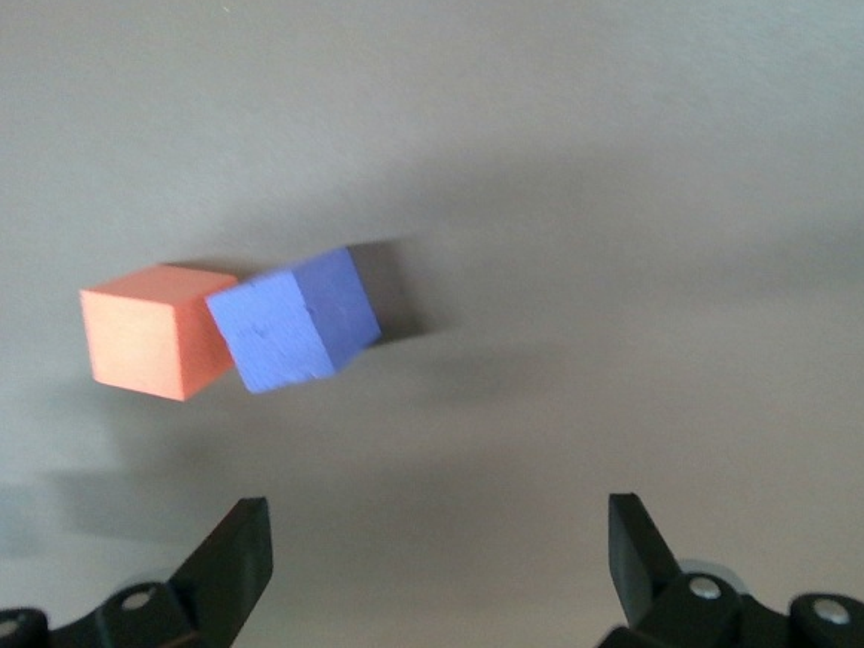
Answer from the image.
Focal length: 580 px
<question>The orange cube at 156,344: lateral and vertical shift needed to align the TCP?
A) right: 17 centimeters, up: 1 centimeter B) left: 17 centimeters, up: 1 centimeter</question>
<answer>B</answer>
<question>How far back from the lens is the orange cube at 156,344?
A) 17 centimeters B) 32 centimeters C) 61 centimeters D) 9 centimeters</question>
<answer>B</answer>
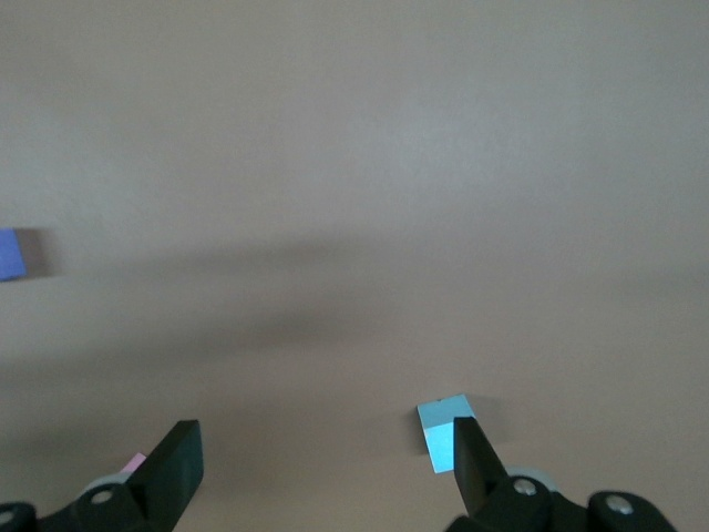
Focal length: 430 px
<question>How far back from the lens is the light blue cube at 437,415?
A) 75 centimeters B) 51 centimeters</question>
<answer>B</answer>
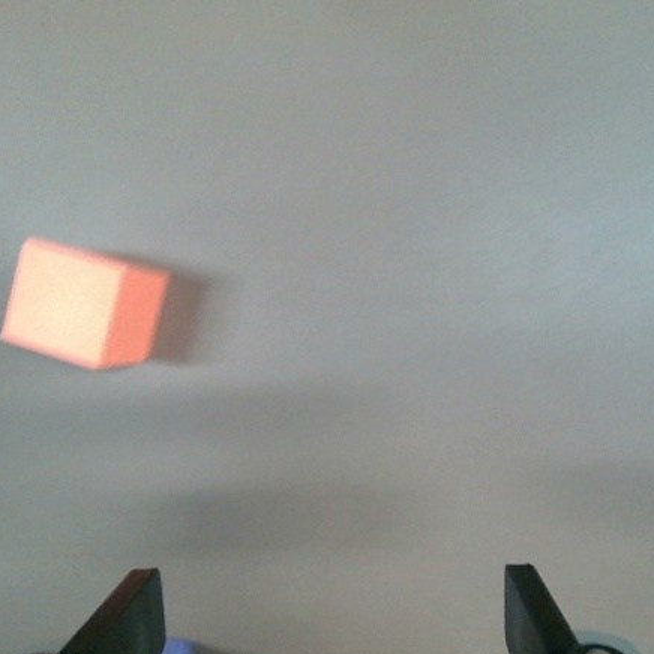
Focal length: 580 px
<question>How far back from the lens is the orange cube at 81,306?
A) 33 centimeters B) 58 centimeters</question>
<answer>A</answer>
